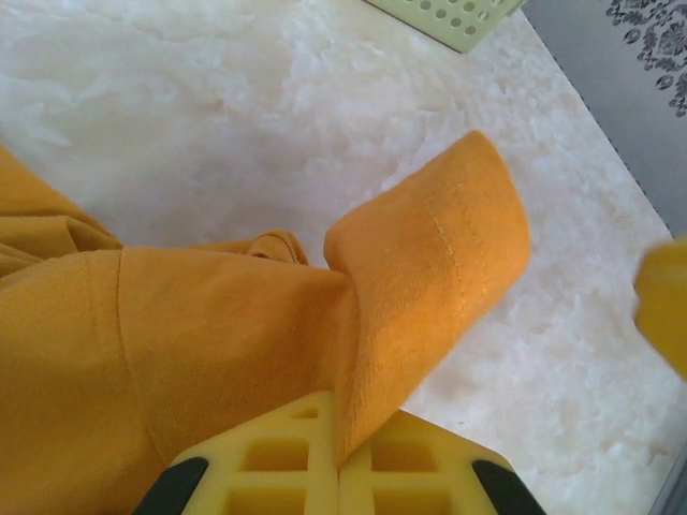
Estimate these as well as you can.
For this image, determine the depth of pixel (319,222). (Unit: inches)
9.7 inches
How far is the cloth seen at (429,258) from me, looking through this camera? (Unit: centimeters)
7.8 centimeters
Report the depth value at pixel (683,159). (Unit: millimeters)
445 millimeters
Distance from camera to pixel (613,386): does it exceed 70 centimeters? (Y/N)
N
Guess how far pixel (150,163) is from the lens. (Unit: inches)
8.5 inches
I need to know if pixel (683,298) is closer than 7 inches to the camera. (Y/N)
Y
